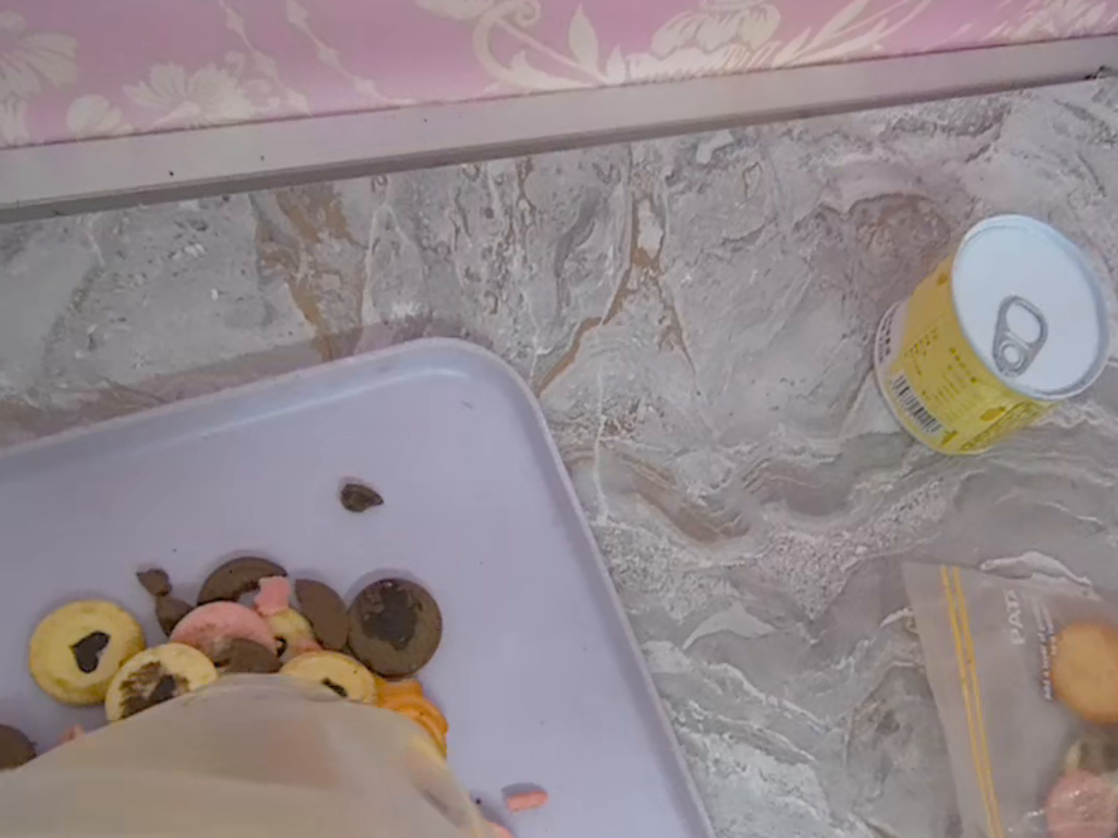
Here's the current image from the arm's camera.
[request] If this photo were printed mirror-reversed across a two-page spread, which page would the yellow zip strip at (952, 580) be on, right or left?
[reply] left
[request] Pushing it toward the image centre, which direction does the yellow zip strip go: right or left?
[reply] left
